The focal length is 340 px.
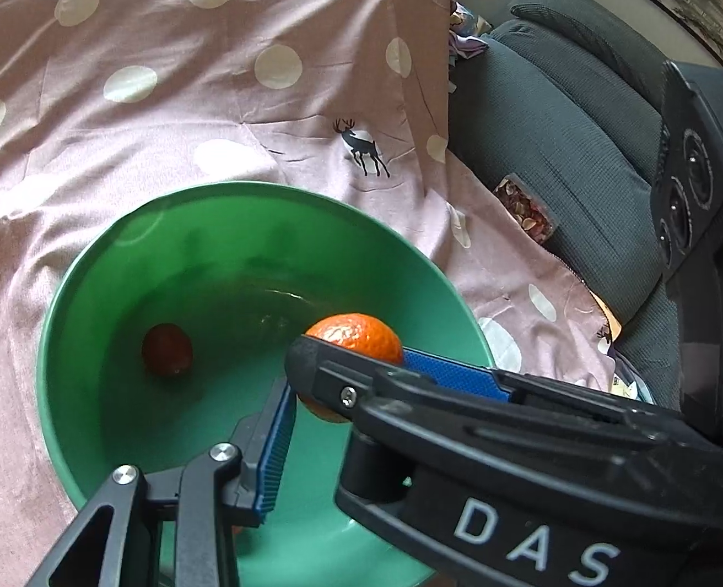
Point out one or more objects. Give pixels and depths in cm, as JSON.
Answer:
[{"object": "dark red fruit", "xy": [167, 349], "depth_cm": 15.1}, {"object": "grey armchair", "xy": [571, 137], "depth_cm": 52.7}, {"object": "mandarin", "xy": [362, 338], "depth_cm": 11.6}]

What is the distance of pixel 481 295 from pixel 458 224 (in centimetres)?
11.5

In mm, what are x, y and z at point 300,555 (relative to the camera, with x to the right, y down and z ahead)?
(-28, 122, 121)

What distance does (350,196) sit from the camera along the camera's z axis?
1.145 feet

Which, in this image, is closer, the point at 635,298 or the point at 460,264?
the point at 460,264

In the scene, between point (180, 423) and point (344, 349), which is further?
point (180, 423)

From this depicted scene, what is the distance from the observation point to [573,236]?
1.675ft

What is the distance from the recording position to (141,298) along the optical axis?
0.507 ft

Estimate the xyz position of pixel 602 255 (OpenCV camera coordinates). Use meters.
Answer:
(0.433, -0.071, 0.493)

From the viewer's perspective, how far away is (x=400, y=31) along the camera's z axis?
0.406 m

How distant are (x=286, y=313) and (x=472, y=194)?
0.435 m

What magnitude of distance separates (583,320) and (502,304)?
0.225m

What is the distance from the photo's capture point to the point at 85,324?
0.107m

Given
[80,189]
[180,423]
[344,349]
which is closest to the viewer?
[344,349]

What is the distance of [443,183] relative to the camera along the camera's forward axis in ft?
1.665

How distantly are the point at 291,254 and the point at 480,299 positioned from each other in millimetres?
237

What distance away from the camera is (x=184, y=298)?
18.0cm

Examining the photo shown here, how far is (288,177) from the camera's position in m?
0.324
